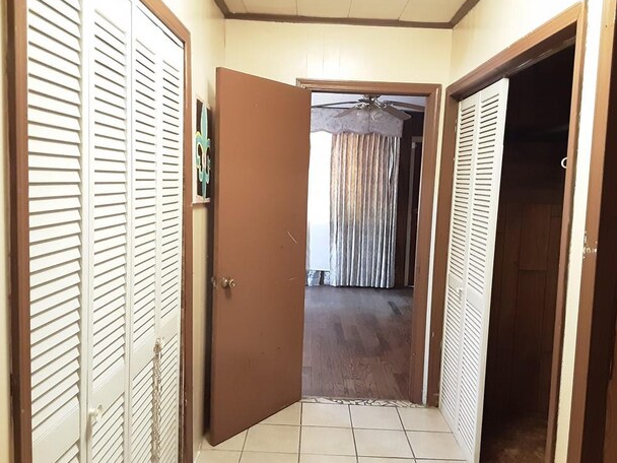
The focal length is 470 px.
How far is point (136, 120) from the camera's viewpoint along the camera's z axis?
1.37 metres

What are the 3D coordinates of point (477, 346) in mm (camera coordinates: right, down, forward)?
(783, 534, 2195)

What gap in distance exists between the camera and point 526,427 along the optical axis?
266 cm

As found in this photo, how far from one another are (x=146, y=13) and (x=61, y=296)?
35.5 inches

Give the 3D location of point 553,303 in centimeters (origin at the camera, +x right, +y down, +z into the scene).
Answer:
(139, 41, 269)

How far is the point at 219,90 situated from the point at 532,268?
1945 millimetres

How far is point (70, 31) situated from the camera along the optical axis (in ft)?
3.23

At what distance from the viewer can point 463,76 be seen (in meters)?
2.43

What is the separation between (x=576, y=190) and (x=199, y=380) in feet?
6.05

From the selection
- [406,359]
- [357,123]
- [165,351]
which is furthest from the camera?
[357,123]

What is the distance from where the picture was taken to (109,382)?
1241mm

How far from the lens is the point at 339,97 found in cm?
501

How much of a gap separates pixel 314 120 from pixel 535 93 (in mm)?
3317

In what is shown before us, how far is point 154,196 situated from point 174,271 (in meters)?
0.36

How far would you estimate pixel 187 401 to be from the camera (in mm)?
1976

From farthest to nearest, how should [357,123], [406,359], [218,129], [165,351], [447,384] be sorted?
[357,123], [406,359], [447,384], [218,129], [165,351]

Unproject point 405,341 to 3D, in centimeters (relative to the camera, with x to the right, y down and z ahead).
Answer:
(82, 94, 403)

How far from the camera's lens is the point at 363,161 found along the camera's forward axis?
5.75 meters

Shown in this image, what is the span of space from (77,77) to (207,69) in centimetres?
132

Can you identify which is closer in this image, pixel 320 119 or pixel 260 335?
pixel 260 335

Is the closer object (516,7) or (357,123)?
(516,7)

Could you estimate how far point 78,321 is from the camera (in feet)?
3.51

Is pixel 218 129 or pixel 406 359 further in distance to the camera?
pixel 406 359
